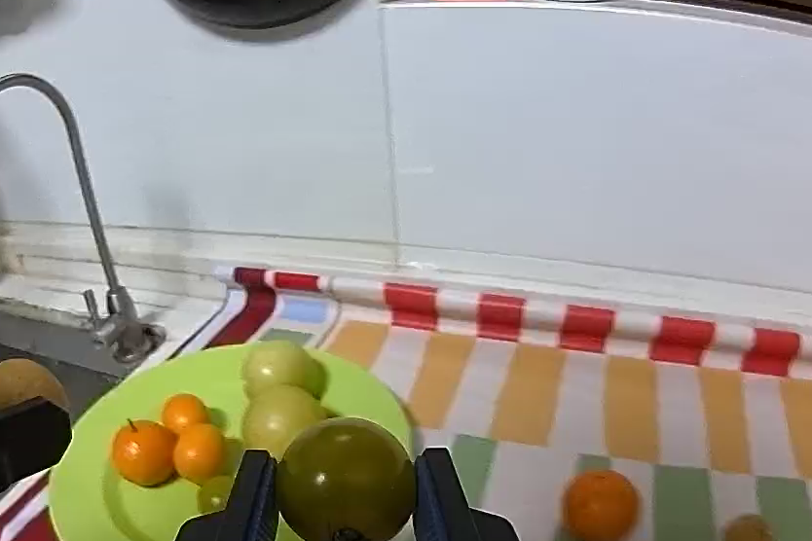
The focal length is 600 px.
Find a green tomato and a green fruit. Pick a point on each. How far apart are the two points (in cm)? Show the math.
Green tomato: pixel (274, 362), depth ≈ 37.3 cm
Green fruit: pixel (344, 480), depth ≈ 10.9 cm
Difference across the image ≈ 4.4 cm
Depth difference = 37.3 − 10.9 = 26.4 cm
Distance = √(difference across the image² + depth difference²) = √(4.4² + 26.4²) = 26.8 cm
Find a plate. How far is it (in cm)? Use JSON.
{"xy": [111, 524], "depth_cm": 30.4}
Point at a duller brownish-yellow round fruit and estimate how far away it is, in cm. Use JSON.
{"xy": [19, 379], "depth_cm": 14.4}
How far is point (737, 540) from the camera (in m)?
0.242
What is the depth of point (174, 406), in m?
0.363
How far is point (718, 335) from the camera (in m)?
0.370
